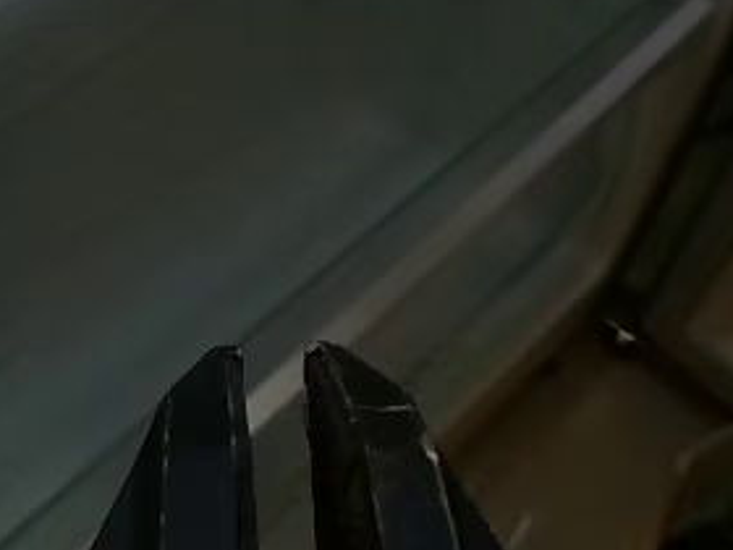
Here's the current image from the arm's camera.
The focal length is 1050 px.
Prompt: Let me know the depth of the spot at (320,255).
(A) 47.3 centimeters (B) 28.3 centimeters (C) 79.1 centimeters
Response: (A) 47.3 centimeters

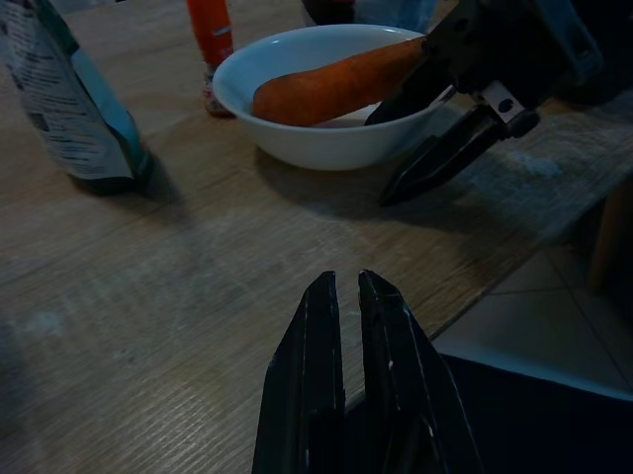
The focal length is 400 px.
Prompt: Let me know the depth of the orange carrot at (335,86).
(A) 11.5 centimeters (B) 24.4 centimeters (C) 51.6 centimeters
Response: (B) 24.4 centimeters

